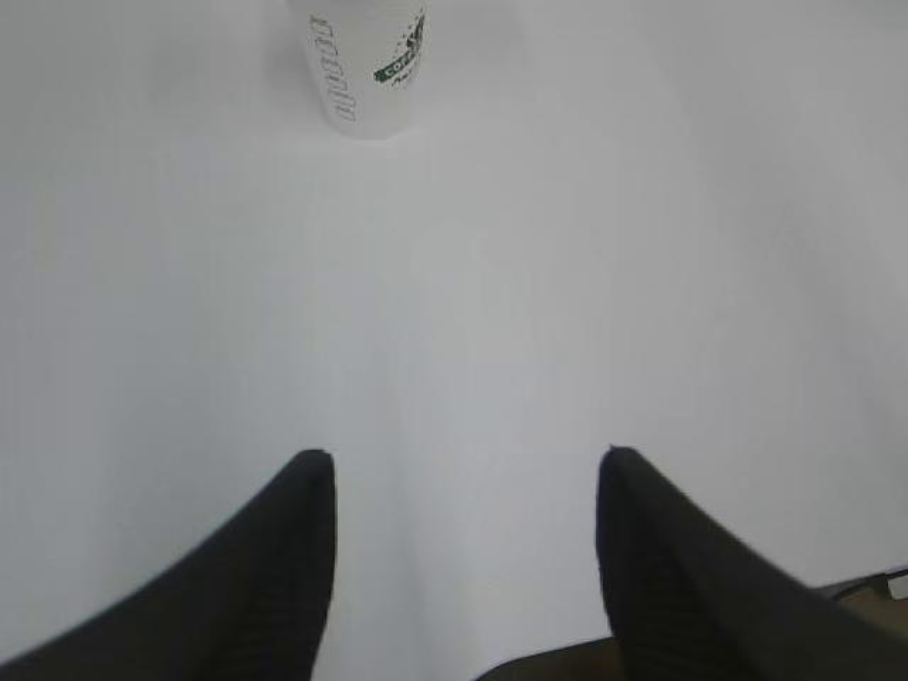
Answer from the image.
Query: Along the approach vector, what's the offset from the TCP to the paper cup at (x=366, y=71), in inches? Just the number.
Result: 11.8
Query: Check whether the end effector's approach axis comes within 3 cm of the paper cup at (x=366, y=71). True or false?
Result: false
